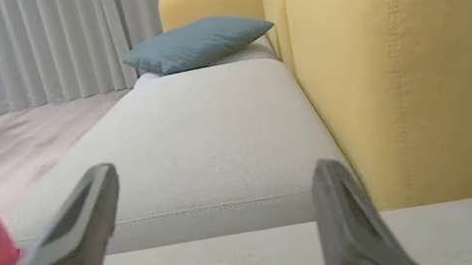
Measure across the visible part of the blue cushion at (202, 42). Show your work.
Actual span ≈ 52.0 cm
Endpoints: (135, 67), (263, 20)
Span in the image = √((263 − 135)² + (67 − 20)²) = 136 px
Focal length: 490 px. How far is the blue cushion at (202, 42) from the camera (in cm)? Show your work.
Distance from the camera = focal length × actual span / span in the image = 490 × 52.0 / 136 = 187.4 cm
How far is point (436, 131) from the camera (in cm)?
54.9
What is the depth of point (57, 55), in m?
3.937
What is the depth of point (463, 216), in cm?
43.1
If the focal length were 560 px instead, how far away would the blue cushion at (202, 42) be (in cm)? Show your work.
Distance from the camera = focal length × actual span / span in the image = 560 × 52.0 / 136 = 214.1 cm
